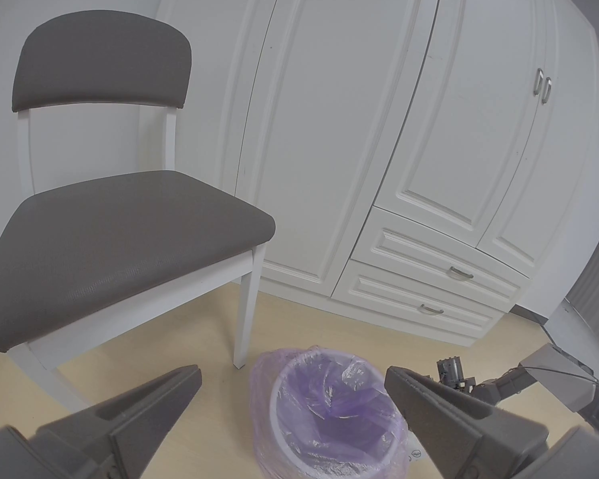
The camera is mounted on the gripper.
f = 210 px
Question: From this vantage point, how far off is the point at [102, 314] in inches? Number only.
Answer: 5.7

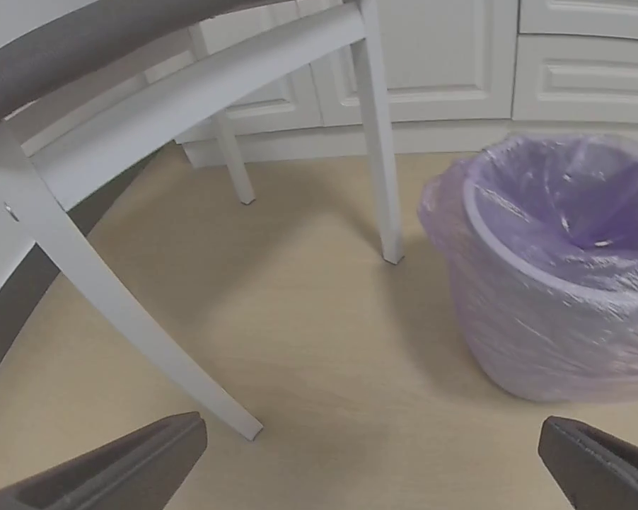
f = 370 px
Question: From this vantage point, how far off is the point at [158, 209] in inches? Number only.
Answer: 34.1

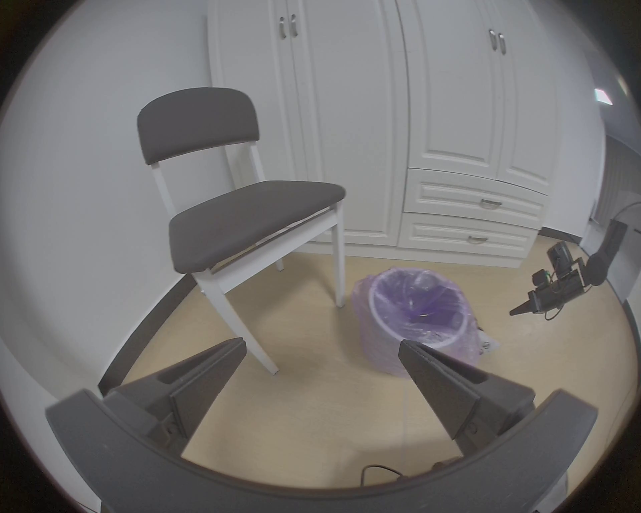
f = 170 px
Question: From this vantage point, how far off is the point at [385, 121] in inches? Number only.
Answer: 19.5

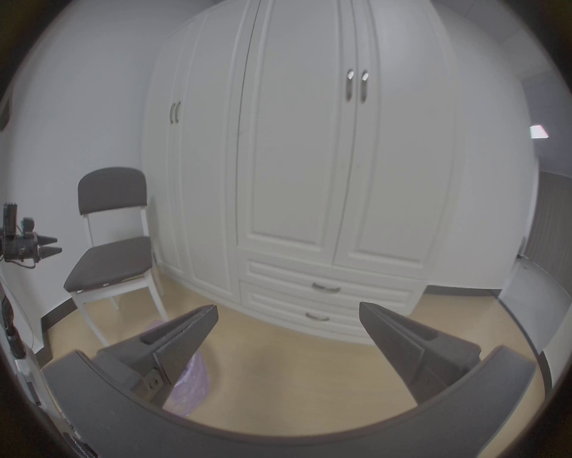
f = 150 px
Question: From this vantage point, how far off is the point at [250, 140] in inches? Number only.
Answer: 19.6

